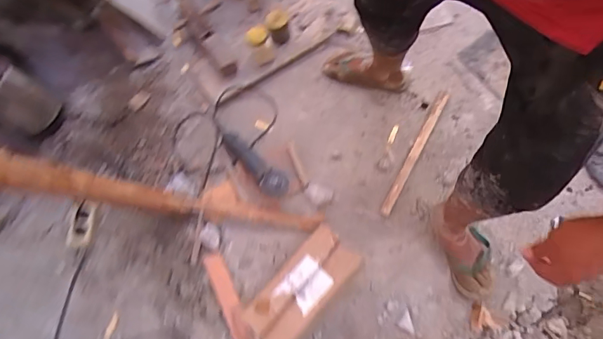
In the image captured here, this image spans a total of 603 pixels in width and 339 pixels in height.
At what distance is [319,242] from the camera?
1108 millimetres

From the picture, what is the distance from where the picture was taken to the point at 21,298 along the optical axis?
3.646 ft

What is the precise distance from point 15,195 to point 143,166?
1.098 ft

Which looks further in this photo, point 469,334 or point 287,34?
point 287,34

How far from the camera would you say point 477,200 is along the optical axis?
88.4cm

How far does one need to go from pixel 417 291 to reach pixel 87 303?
33.22 inches

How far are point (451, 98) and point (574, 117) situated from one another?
75.1cm

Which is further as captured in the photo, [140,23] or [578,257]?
[140,23]

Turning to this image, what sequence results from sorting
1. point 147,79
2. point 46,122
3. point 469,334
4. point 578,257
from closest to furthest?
point 578,257 → point 469,334 → point 46,122 → point 147,79

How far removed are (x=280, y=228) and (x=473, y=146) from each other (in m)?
0.61

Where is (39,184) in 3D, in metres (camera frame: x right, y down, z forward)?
(-0.495, 0.028, 0.850)

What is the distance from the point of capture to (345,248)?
110.5 cm

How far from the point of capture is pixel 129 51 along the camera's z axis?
144.5 cm

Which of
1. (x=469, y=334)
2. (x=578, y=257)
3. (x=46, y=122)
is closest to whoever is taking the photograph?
(x=578, y=257)

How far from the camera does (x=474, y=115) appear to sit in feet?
4.33

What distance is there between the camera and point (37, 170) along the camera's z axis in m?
0.86

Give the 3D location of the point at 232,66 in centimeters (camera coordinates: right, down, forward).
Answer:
(-22.3, -33.5, 143.4)

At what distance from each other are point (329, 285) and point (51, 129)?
0.88 metres

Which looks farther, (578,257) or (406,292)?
(406,292)

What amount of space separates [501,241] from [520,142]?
596 mm

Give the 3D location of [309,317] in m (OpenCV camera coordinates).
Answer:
(0.020, 0.357, 1.063)

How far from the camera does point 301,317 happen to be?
41.71 inches

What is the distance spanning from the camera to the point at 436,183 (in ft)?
4.12
